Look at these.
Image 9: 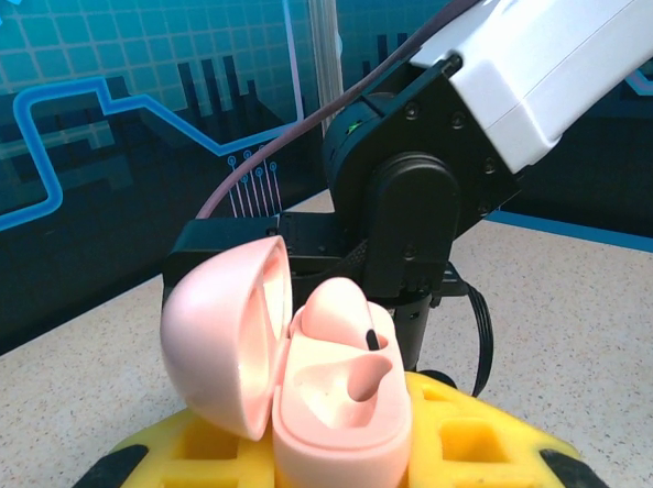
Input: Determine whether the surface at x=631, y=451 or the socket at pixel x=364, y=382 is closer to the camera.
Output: the socket at pixel x=364, y=382
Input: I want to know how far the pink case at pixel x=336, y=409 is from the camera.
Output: 6.4 cm
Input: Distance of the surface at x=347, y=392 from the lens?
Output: 6.8 cm
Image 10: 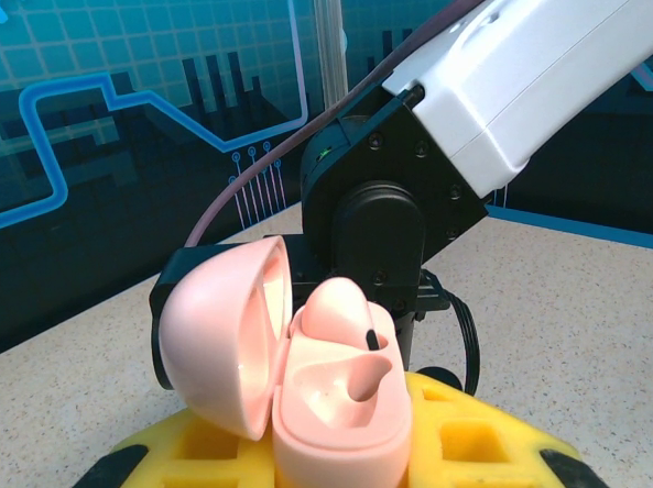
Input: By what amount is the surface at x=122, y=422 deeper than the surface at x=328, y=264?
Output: 24.3 cm
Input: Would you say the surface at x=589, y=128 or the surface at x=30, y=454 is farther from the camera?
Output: the surface at x=589, y=128
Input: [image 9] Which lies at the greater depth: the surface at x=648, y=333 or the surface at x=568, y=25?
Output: the surface at x=648, y=333
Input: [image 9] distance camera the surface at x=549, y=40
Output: 14.7 cm
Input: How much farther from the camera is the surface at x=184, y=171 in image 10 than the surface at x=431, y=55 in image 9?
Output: 53.8 cm
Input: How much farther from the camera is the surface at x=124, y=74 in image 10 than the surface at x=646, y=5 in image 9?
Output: 45.4 cm
